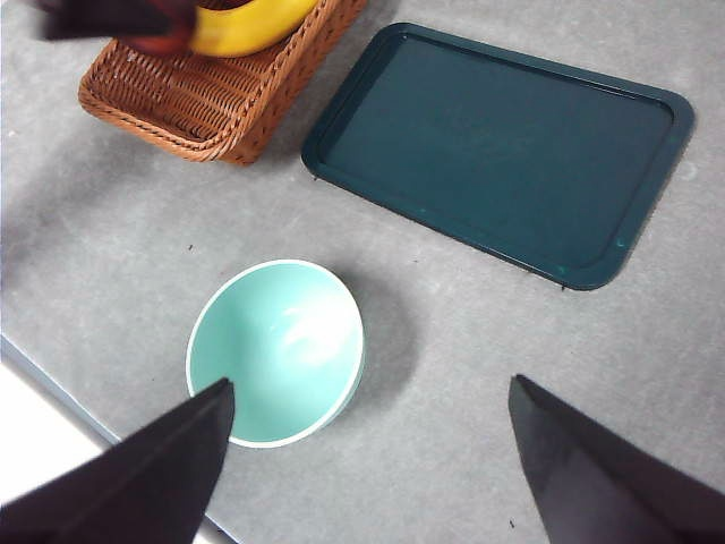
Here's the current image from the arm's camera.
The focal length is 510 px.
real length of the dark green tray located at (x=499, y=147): 26.9 cm
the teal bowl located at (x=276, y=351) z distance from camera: 37.9 cm
